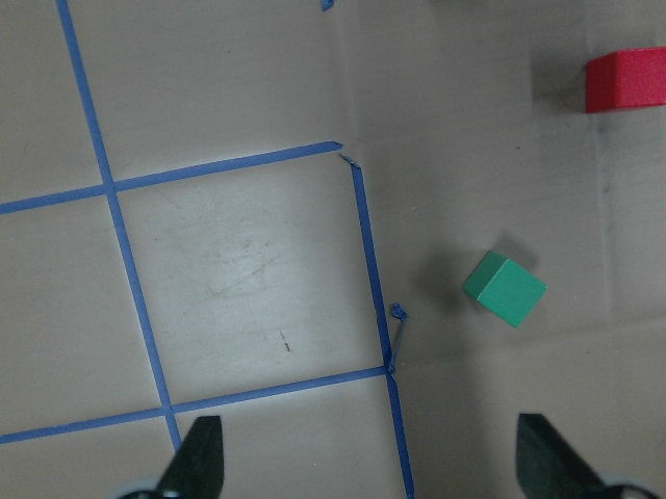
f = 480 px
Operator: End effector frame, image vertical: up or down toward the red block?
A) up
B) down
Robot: A
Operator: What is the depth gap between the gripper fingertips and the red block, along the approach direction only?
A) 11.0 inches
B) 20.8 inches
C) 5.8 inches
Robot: A
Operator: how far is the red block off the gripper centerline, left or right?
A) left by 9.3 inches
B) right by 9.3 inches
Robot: B
